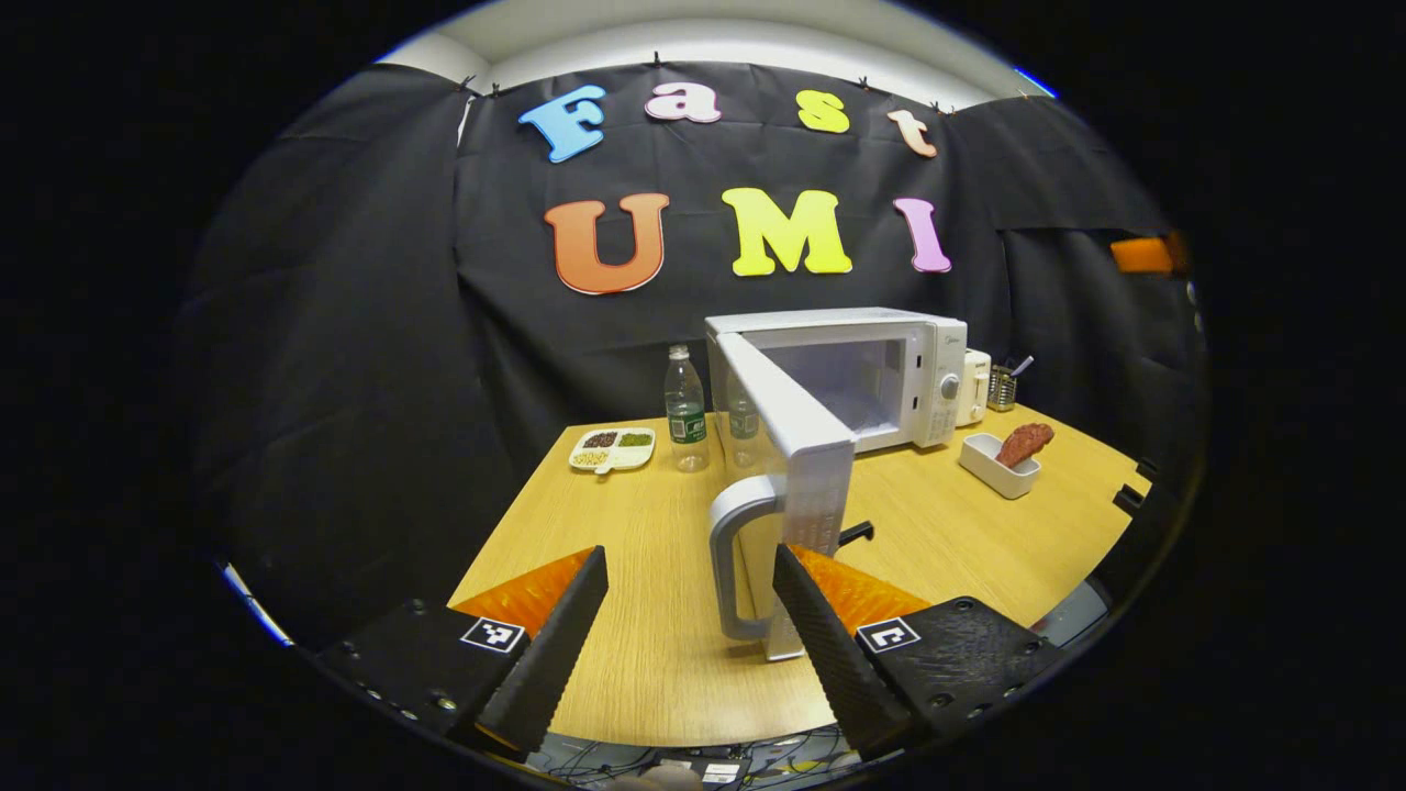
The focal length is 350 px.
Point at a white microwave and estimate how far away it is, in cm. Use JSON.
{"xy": [837, 380], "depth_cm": 63.2}
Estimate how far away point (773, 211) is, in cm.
78.9
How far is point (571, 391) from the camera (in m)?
0.83
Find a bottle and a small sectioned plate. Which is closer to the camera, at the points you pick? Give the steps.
Bottle: at (681, 382), depth ≈ 51.7 cm
Small sectioned plate: at (602, 454), depth ≈ 59.8 cm
Compare the depths: 51.7 < 59.8
Answer: bottle
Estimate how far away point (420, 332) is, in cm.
57.0
